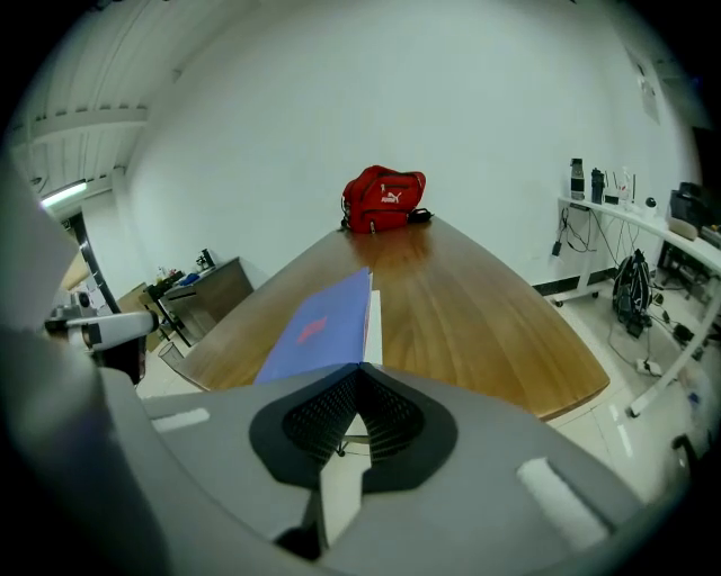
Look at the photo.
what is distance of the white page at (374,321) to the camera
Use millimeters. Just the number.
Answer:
229
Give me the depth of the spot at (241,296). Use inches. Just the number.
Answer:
49.4
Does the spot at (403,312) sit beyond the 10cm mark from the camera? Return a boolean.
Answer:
True
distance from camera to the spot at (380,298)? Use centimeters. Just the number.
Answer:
27.1
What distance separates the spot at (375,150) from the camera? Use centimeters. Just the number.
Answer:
75.3
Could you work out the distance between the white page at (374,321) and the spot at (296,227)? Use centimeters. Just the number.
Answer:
101.6
